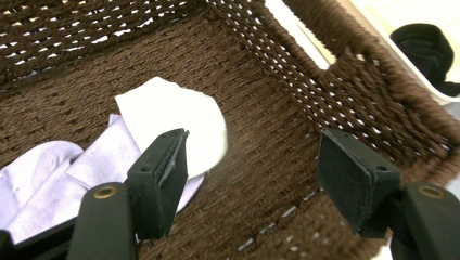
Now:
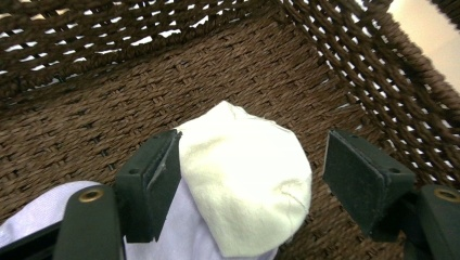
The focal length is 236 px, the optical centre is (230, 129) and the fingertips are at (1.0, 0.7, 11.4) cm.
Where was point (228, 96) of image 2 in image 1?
[168, 77]
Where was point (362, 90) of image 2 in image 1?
[269, 66]
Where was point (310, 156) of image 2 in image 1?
[231, 117]
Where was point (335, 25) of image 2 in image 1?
[242, 18]
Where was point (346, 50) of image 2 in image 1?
[253, 36]
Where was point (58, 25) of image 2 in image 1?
[31, 29]
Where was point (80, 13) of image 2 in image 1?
[47, 20]
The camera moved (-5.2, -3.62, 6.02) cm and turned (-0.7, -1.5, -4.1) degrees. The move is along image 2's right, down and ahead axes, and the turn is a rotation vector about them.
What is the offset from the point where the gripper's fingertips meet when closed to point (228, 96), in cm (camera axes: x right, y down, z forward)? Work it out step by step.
Match in image 1: (168, 77)
Lens distortion: small
Without the rotation = (168, 77) rotated by (0.7, 1.5, 4.1) degrees = (178, 70)
Shift in x = 178 - 228 = -50 px
Pixels from centre = 178 - 230 = -52 px
Depth = (focal length · move right - pixels from centre · move ahead) / shift = (236 · (-5.2) - (-52) · 6.02) / (-50) = (-1227.2 - (-313.04)) / (-50) = -914.16 / (-50) = 18.3 cm
Right of the camera = (x - centre x) · depth / focal length = (228 - 230) · 18.3 / 236 = -0.2 cm
Down from the camera = (y - centre y) · depth / focal length = (96 - 129) · 18.3 / 236 = -2.6 cm
From the fingertips = (right, down, depth) - fingertips = (-0.2, -2.6, 18.3) - (1.0, 0.7, 11.4) = (-1.2, -3.3, 6.9) cm
Between the fingers? no
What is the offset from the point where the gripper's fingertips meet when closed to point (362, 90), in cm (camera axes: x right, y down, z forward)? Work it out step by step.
Match in image 1: (269, 66)
Lens distortion: small
Without the rotation = (269, 66) rotated by (0.7, 1.5, 4.1) degrees = (280, 66)
Shift in x = 280 - 362 = -82 px
Pixels from centre = 280 - 230 = 50 px
Depth = (focal length · move right - pixels from centre · move ahead) / shift = (236 · (-5.2) - 50 · 6.02) / (-82) = (-1227.2 - 301) / (-82) = -1528.2 / (-82) = 18.6 cm
Right of the camera ≈ 10.5 cm
Down from the camera ≈ -3.2 cm
From the fingertips = (right, down, depth) - fingertips = (10.5, -3.2, 18.6) - (1.0, 0.7, 11.4) = (9.5, -3.9, 7.2) cm
Between the fingers? no
